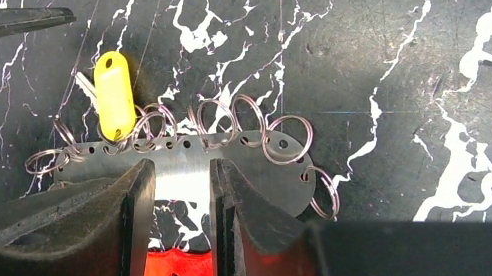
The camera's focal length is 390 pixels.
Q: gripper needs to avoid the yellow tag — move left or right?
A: right
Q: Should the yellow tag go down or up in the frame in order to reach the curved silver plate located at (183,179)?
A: down
